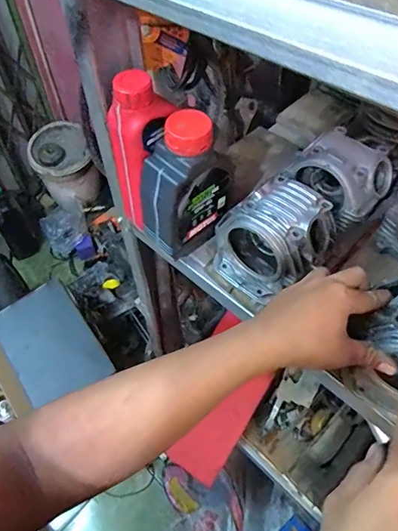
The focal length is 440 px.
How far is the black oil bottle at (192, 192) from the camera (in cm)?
56.6
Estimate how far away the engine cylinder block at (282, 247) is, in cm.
56.7
